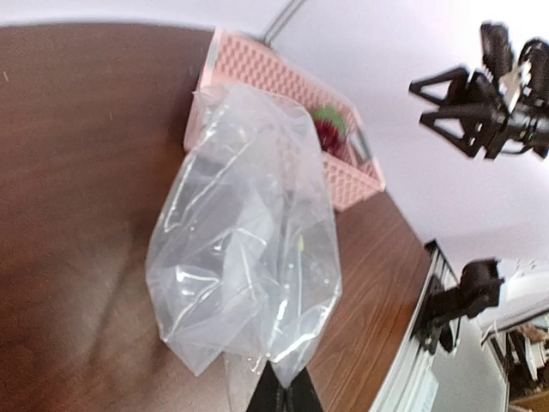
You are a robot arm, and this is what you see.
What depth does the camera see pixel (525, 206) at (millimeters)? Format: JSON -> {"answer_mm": 491}
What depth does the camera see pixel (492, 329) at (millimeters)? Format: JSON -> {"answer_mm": 584}
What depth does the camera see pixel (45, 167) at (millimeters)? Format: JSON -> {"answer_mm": 205}
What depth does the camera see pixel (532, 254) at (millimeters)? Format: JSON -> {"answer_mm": 508}
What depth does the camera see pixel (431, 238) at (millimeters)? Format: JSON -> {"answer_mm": 653}
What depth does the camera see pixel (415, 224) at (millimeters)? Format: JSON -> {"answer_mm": 660}
